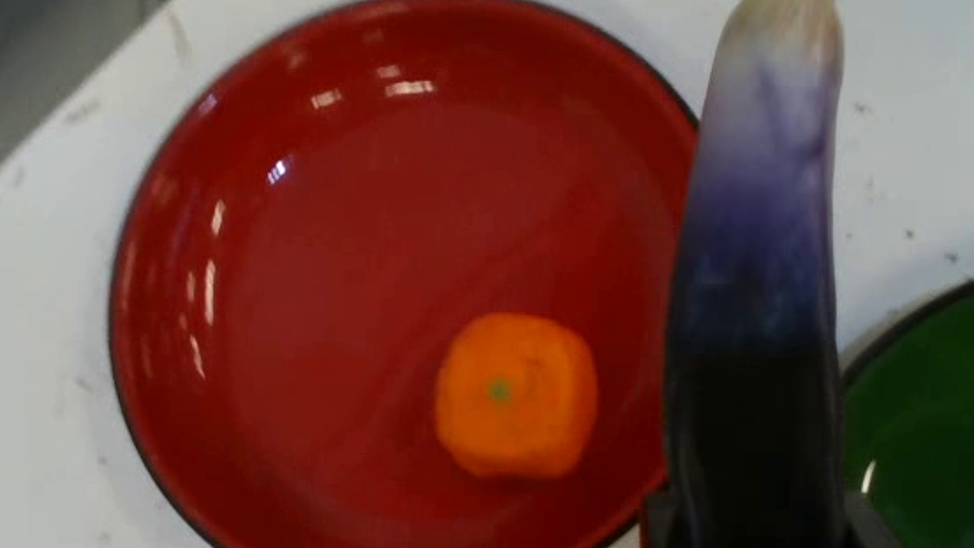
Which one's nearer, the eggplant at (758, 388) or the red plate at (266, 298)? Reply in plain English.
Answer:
Looking at the eggplant at (758, 388) and the red plate at (266, 298), the camera sits closer to the eggplant.
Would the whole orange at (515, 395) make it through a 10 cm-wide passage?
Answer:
yes
